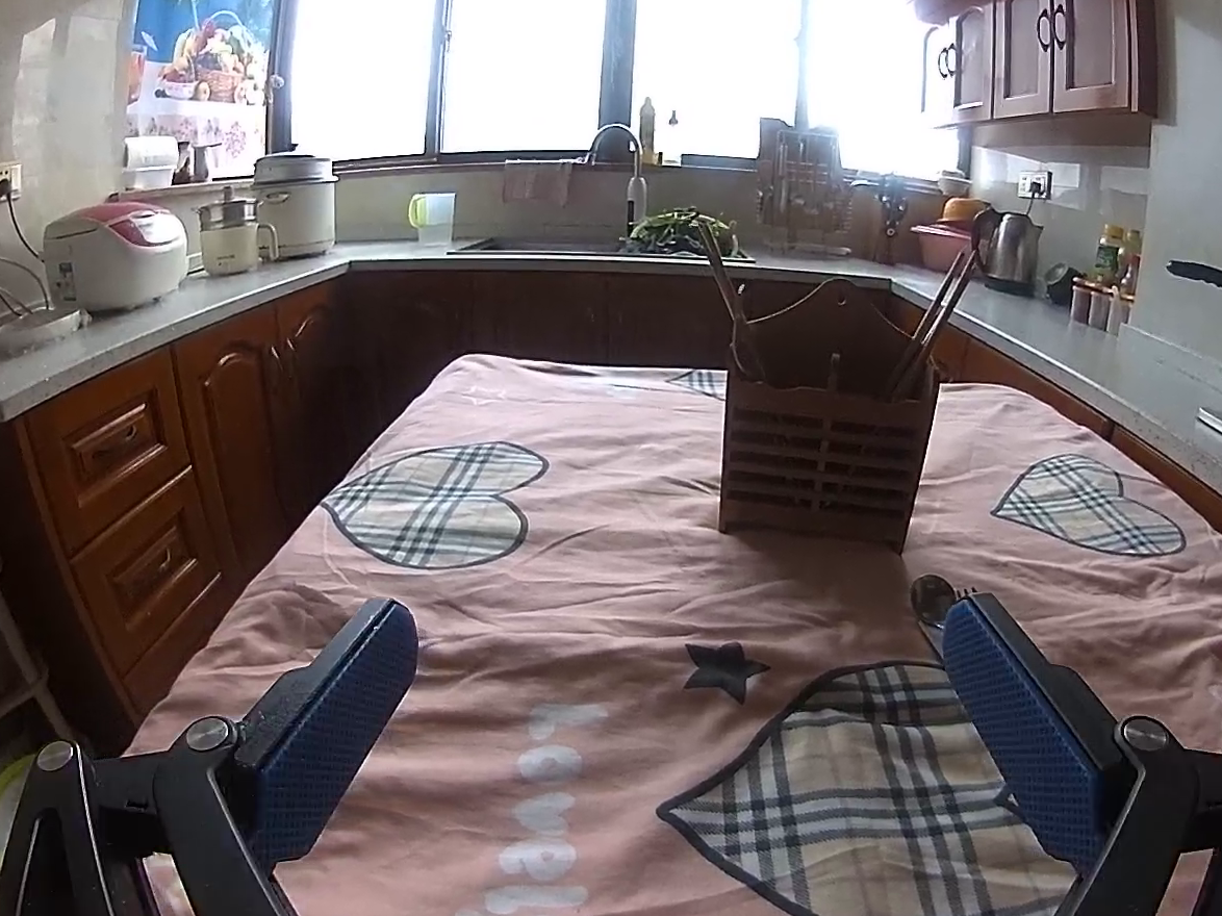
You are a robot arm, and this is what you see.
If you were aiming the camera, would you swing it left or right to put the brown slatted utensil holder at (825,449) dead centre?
right
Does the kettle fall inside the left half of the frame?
no
